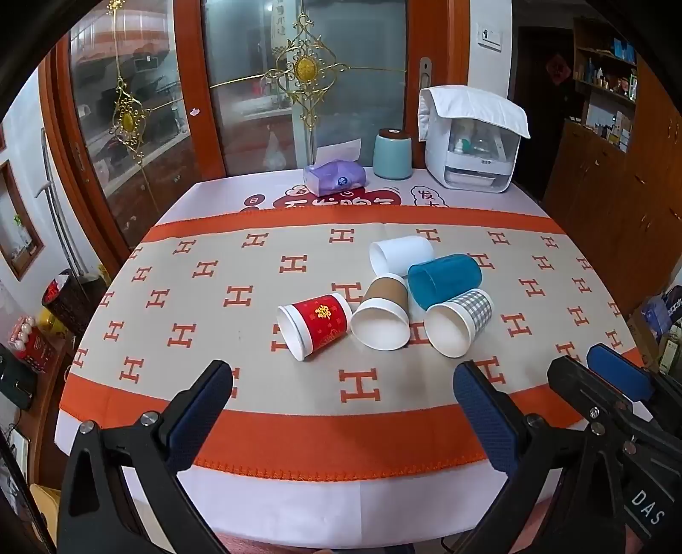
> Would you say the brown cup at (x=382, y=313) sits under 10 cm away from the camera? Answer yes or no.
No
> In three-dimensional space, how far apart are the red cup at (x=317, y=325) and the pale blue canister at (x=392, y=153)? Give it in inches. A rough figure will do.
22 in
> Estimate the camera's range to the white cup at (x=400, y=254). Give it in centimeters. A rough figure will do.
38 cm
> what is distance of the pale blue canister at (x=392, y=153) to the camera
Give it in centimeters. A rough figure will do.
63 cm
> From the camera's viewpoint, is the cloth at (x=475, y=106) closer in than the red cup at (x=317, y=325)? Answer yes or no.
No
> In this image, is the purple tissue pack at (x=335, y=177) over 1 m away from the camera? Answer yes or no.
No
